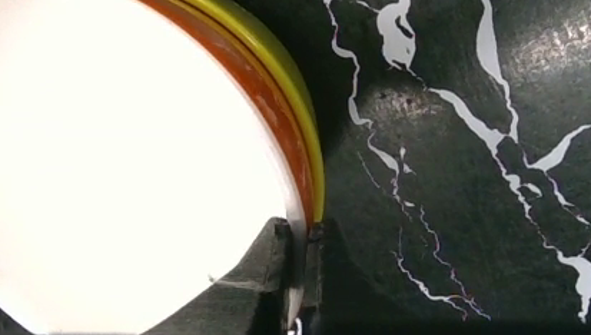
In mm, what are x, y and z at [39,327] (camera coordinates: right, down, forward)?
(-72, 45, 179)

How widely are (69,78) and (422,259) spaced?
0.143 meters

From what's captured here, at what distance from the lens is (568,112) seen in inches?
7.51

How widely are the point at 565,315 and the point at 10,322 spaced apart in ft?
0.808

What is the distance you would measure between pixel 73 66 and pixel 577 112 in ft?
0.483

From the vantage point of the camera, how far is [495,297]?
0.746ft

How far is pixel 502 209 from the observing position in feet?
0.693

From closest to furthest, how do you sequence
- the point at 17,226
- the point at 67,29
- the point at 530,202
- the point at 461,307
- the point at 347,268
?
the point at 347,268 → the point at 67,29 → the point at 17,226 → the point at 530,202 → the point at 461,307

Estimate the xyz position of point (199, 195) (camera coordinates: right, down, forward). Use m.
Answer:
(-0.022, 0.006, 0.147)

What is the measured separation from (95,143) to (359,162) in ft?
0.327

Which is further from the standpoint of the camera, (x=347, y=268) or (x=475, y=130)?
(x=475, y=130)

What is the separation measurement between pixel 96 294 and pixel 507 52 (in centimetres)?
13.8

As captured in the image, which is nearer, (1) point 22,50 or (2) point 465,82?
(1) point 22,50

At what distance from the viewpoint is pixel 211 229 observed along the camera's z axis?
0.151m

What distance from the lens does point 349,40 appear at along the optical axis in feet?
0.652

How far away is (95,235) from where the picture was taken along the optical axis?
0.158 m

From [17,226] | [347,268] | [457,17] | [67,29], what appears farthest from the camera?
[457,17]

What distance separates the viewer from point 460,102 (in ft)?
0.651

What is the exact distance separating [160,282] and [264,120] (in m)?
0.059

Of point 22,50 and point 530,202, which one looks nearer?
point 22,50

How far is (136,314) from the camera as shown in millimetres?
170

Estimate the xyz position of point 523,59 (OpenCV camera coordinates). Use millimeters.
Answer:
(71, -33, 187)

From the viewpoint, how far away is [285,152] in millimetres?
133
